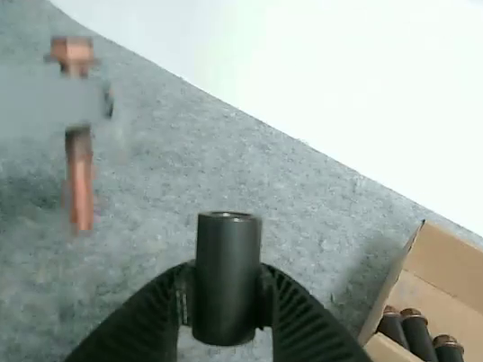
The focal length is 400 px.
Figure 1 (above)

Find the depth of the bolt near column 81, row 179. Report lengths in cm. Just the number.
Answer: 16.0
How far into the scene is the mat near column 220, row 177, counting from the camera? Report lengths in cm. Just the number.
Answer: 38.5
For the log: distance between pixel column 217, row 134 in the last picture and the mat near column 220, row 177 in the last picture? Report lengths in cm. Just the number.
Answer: 8.4
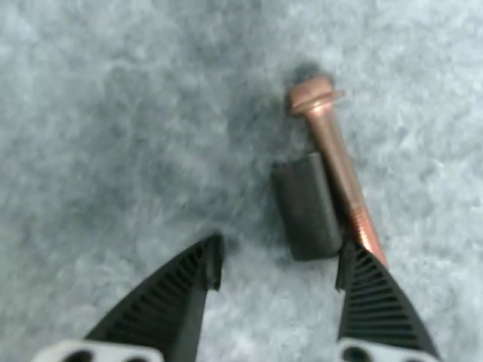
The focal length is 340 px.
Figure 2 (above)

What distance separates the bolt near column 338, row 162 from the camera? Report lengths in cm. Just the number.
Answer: 11.2
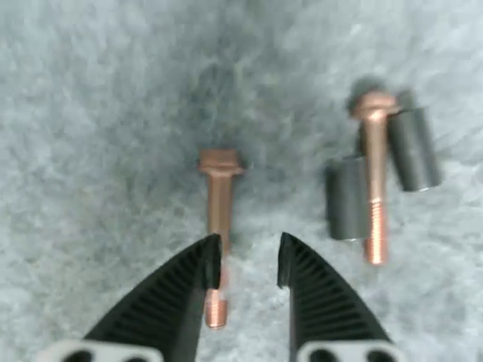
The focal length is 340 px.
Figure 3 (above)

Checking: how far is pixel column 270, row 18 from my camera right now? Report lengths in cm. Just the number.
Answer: 14.1
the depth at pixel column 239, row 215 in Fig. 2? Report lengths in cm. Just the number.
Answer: 11.6
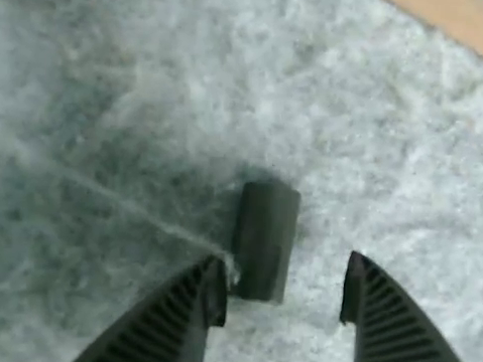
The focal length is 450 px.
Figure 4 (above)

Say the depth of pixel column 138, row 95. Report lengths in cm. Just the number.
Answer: 14.4
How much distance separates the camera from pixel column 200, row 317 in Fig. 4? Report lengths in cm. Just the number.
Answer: 10.8
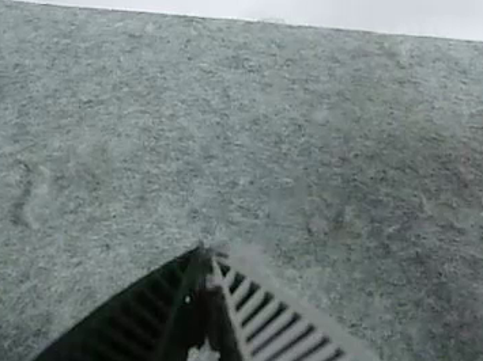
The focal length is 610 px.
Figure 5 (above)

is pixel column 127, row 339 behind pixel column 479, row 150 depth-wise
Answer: no
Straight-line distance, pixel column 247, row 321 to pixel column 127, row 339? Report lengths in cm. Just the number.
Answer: 2.1
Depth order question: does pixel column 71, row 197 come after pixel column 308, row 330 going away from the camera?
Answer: yes
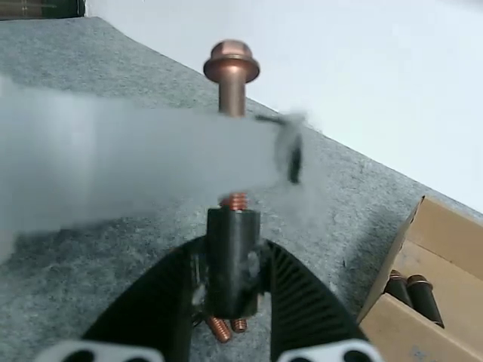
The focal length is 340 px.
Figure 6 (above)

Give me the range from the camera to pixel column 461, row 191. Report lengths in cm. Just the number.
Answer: 41.7
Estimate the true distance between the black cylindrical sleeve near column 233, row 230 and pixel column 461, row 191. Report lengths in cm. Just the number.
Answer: 40.2
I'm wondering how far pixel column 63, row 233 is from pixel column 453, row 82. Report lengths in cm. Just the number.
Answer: 41.2
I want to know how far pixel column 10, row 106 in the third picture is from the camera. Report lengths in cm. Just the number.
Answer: 12.9
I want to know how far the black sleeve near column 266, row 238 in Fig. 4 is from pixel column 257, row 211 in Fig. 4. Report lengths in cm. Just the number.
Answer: 0.8
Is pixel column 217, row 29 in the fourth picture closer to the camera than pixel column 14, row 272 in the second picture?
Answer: no
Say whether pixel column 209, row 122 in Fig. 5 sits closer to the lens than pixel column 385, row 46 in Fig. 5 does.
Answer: yes
